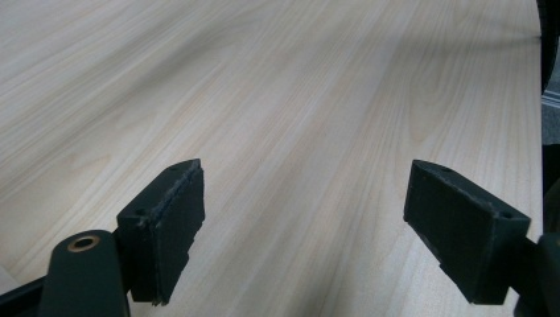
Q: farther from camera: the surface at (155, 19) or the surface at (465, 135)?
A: The surface at (155, 19).
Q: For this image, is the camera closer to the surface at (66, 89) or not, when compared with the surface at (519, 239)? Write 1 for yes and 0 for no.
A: 0
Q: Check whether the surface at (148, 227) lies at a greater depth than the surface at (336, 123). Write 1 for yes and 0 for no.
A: 0
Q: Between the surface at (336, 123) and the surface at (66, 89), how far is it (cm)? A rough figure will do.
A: 21 centimeters.
